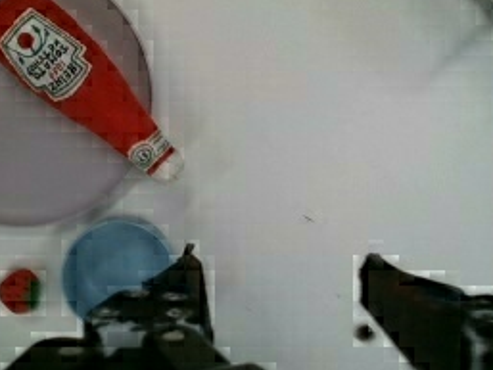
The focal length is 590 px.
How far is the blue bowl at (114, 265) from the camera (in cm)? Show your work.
Physical size ≈ 10.0 cm
Edges: (64, 285), (159, 232)
Size in pixels = sqrt((159 - 64)^2 + (285 - 232)^2) = 109 px
Distance from the camera = focal length * physical size / size in pixels = 590 * 10.0 / 109 = 54.1 cm
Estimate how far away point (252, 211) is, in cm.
56.5
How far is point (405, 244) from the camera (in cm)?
56.6
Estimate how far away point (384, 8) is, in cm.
57.5
